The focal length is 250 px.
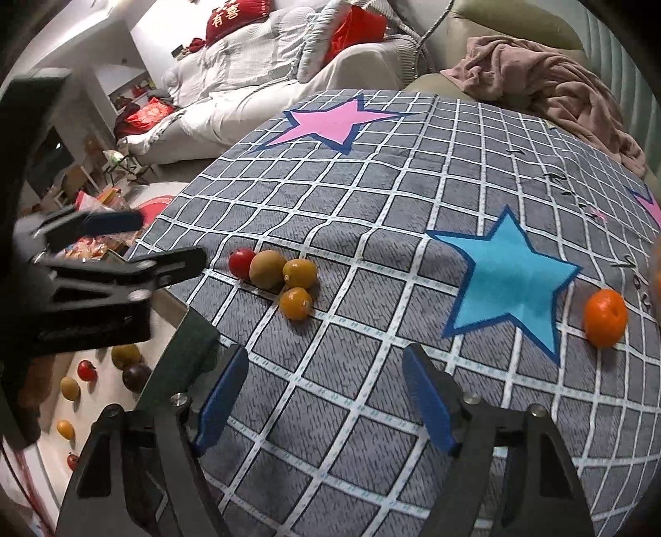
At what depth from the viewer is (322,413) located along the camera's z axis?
12.5cm

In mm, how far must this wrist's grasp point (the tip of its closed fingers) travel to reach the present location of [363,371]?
25

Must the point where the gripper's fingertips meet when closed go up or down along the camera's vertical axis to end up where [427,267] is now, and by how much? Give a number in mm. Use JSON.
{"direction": "up", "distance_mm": 46}

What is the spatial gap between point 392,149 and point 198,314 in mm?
251

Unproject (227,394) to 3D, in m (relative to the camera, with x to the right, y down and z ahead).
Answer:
(-0.037, 0.043, 0.085)

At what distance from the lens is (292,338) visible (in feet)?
0.506

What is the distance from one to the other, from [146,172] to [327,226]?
3.139 m

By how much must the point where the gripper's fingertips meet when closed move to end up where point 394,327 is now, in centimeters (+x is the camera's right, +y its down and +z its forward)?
(4.0, -1.0, 1.5)

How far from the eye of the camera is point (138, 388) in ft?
0.443

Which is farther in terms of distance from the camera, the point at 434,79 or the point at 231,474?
the point at 434,79

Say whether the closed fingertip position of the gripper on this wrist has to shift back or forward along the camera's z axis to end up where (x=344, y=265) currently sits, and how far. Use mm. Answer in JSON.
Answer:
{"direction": "forward", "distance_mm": 46}

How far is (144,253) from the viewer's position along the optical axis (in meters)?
0.253

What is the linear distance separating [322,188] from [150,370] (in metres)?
0.218

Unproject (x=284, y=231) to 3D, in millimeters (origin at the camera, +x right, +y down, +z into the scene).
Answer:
(-33, -42, 204)

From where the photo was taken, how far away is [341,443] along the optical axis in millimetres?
113

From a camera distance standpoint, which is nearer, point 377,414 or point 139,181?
point 377,414

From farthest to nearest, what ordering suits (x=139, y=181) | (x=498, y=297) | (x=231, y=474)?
1. (x=139, y=181)
2. (x=498, y=297)
3. (x=231, y=474)

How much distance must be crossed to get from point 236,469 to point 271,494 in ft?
0.085

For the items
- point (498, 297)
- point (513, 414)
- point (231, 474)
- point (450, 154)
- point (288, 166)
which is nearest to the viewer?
point (513, 414)

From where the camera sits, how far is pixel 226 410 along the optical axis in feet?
0.273

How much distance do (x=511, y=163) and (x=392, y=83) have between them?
0.624m

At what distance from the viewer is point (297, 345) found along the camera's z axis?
0.497ft

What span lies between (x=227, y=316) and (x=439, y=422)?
0.155 metres

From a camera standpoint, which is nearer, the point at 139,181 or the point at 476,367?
the point at 476,367

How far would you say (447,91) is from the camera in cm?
49.8

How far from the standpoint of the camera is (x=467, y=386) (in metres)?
0.113

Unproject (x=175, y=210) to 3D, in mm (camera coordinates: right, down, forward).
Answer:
(-190, -92, 276)
